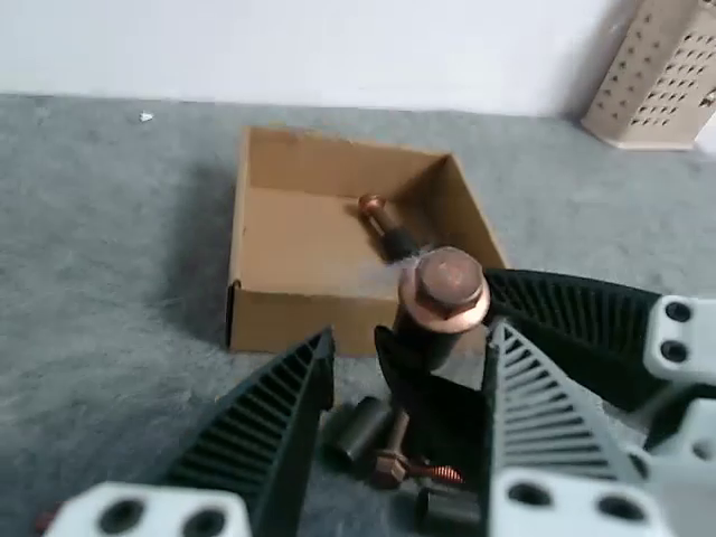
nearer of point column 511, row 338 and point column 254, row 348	point column 511, row 338
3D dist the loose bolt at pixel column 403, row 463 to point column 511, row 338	137 mm
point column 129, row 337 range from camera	250 mm
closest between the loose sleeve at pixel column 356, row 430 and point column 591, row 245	the loose sleeve at pixel column 356, row 430
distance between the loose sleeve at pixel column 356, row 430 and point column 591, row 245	275 mm
